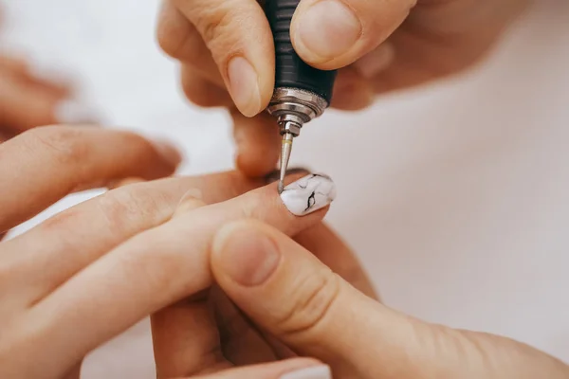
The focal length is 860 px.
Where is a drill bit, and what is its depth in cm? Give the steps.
Position in the image: (284, 158)
Edges: (280, 192), (288, 133)
Span in pixels = √((288 − 280)² + (192 − 133)²) = 60 px
Actual span ≈ 1.6 cm
Distance = focal length × actual span / span in pixels = 860 × 1.6 / 60 = 22.9 cm
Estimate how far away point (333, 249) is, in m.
0.28
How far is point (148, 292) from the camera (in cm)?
20.9
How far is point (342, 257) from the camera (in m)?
0.28
